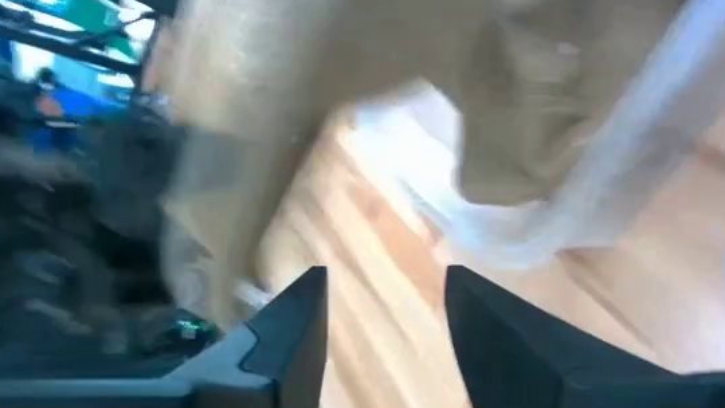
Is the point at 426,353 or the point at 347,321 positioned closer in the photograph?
the point at 426,353

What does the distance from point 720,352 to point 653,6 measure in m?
0.220

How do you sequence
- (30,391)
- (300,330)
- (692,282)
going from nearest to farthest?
(30,391) → (300,330) → (692,282)

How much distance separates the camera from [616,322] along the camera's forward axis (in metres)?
0.325

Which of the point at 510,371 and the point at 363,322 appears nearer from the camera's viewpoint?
the point at 510,371

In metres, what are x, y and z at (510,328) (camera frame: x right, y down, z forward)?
(0.025, 0.021, 0.072)

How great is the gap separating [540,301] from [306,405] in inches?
13.39

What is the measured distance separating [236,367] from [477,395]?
0.171ft

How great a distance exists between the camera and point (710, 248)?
29.0cm

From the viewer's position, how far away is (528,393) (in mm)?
67

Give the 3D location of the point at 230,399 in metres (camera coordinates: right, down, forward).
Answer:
(-0.012, 0.018, 0.040)

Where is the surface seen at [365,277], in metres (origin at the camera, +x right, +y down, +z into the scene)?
(0.004, 0.092, 0.545)

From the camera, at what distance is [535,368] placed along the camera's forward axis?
0.213 ft

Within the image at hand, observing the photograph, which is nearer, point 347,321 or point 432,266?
point 432,266

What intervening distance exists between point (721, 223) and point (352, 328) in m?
0.391

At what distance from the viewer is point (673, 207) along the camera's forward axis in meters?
0.310

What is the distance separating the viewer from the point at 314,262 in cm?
63.5

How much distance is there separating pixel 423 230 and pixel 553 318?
41.3 cm

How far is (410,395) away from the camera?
462 mm

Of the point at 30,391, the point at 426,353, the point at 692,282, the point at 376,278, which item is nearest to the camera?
the point at 30,391

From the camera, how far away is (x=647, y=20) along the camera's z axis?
0.837 ft

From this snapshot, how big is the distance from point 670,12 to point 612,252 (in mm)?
169

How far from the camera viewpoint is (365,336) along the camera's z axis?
1.736 ft
